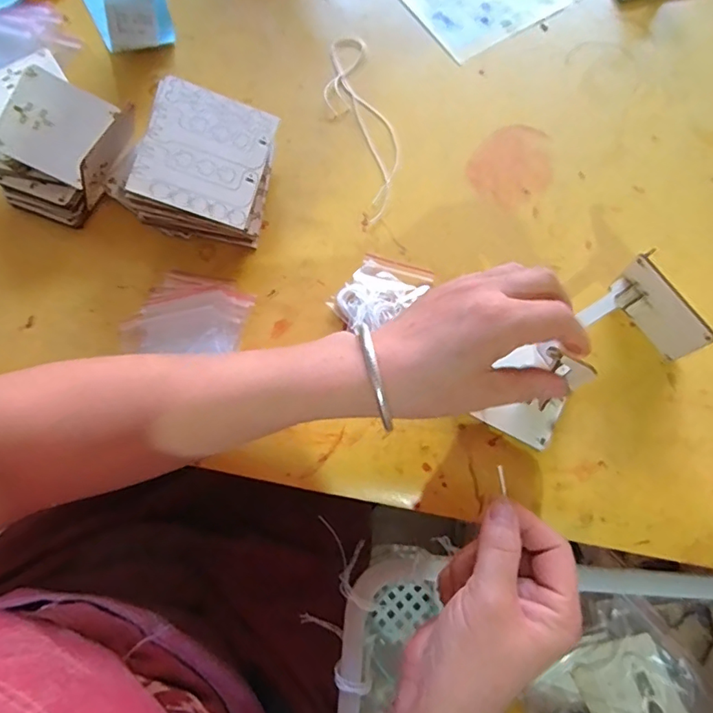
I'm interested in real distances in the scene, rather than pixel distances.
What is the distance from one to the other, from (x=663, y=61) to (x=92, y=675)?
645 mm

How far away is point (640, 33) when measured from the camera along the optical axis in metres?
0.498

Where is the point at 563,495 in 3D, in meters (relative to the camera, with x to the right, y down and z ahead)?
(0.149, 0.101, 0.374)

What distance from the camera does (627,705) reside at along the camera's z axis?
2.013 ft

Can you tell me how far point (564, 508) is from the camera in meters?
0.373

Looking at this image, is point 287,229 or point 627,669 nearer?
point 287,229

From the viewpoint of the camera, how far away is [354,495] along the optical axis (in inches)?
15.29

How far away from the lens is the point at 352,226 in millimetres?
444

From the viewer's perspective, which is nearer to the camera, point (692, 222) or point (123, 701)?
point (123, 701)

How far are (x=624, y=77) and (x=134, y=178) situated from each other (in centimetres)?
44.2

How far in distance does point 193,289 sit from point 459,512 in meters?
0.272

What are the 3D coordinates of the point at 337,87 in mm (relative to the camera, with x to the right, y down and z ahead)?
(-18, -251, 483)

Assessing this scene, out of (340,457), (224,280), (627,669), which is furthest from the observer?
(627,669)

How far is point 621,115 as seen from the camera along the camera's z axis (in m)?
0.466

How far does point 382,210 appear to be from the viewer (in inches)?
17.58

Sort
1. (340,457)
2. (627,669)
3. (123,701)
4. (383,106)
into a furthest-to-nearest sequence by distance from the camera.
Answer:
(627,669)
(383,106)
(340,457)
(123,701)

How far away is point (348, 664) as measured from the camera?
1.366 ft

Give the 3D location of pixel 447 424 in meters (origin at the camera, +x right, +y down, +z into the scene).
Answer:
(0.068, 0.051, 0.389)

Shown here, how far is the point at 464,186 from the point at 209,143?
0.217m

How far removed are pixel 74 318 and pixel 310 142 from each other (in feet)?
0.838

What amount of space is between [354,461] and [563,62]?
42.0 centimetres

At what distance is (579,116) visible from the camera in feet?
1.540

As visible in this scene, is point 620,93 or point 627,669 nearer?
point 620,93
